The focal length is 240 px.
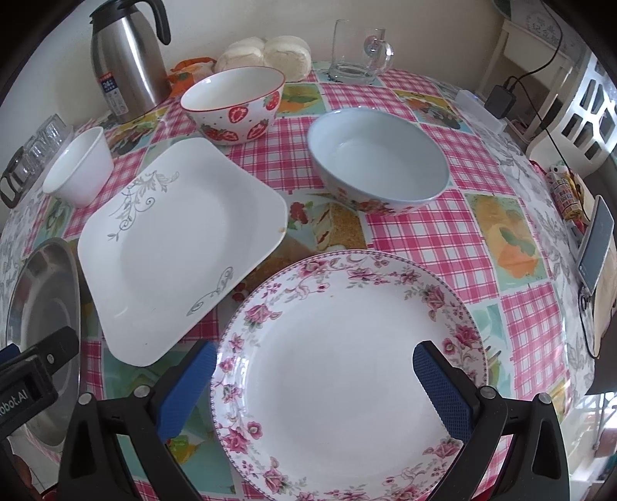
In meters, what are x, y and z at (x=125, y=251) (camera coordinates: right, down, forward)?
(-0.170, -0.018, 0.165)

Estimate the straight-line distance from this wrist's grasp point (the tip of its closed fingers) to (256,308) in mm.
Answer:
38

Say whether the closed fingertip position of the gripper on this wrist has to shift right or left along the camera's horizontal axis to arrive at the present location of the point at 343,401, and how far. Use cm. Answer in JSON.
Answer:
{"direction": "right", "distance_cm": 1.9}

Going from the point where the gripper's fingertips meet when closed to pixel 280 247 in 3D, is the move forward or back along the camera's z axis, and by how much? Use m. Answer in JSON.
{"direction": "forward", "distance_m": 0.050}

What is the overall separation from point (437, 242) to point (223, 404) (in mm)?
208

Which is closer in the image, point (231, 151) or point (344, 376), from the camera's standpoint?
point (344, 376)

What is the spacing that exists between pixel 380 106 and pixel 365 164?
0.173 m

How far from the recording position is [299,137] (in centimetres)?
23.1

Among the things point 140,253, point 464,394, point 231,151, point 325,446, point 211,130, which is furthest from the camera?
point 231,151

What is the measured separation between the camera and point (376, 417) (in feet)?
0.429

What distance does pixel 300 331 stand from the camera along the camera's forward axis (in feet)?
0.488

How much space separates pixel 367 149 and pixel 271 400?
213mm

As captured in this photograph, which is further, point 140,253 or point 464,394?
point 140,253

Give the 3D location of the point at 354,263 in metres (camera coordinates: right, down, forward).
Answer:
(0.027, -0.005, 0.151)

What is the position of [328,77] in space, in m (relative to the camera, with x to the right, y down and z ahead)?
(0.027, -0.338, 0.309)

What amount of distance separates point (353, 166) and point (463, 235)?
0.124 meters

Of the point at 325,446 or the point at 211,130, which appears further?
the point at 211,130

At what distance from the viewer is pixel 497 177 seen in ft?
0.782

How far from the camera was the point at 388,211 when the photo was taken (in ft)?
0.491

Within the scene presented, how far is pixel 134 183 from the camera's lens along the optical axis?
0.173 m

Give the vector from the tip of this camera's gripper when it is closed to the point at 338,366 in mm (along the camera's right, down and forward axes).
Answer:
(15, 24, 14)

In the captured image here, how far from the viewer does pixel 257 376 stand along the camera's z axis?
0.135 metres

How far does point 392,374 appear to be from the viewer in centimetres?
14.1

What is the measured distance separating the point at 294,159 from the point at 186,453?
0.274m

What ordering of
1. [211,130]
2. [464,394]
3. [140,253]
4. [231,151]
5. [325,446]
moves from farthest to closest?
[231,151], [211,130], [140,253], [325,446], [464,394]

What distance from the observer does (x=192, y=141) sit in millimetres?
184

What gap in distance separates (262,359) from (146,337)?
8.3cm
